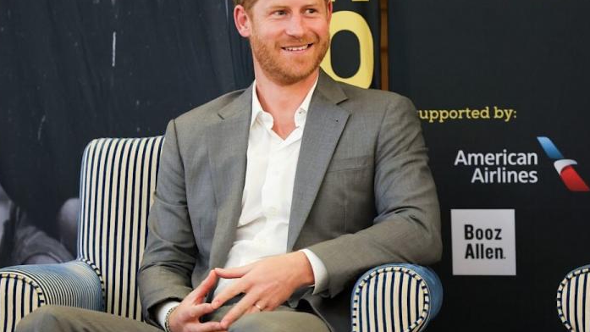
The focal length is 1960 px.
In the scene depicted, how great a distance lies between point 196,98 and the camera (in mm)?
7624

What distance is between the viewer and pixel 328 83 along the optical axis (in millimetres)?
5883

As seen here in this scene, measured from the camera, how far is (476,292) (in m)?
7.33

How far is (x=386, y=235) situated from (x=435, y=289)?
11.4 inches

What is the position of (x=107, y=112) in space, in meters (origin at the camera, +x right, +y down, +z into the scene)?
(-0.74, -0.21, 7.69)

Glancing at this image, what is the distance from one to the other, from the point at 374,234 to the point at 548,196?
223 cm

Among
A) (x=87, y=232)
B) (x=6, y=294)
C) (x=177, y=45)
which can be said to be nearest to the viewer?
(x=6, y=294)

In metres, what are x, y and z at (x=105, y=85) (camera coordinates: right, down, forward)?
(-0.74, -0.32, 7.68)

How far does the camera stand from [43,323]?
4.66 m

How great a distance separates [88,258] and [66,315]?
157 centimetres

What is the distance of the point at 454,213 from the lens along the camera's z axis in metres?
7.31

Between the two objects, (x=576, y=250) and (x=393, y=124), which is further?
(x=576, y=250)

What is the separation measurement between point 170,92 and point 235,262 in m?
2.24

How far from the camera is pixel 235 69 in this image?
7590mm

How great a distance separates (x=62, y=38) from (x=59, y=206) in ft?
2.18

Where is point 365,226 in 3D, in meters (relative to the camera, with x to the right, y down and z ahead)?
(0.20, 0.17, 5.60)

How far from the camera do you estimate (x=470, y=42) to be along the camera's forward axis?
7303 millimetres

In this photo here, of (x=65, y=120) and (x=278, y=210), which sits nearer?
(x=278, y=210)

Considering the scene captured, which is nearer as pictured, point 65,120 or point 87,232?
point 87,232

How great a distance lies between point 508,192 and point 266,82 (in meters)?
1.68

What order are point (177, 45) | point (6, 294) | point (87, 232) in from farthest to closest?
point (177, 45)
point (87, 232)
point (6, 294)

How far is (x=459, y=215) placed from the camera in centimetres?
731

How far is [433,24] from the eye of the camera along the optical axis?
24.0ft
